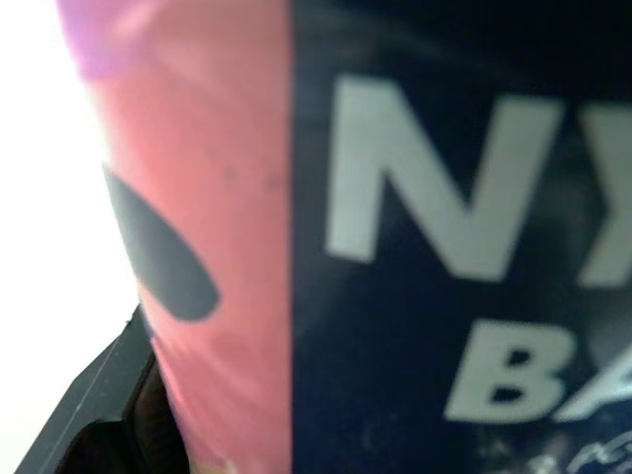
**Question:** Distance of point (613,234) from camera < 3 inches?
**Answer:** yes

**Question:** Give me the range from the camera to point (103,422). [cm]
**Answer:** 5.7

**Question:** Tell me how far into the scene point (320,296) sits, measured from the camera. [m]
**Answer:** 0.041

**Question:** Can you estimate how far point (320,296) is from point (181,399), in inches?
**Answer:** 1.1

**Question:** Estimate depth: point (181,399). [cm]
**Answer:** 5.7

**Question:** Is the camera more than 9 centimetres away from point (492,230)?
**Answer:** no

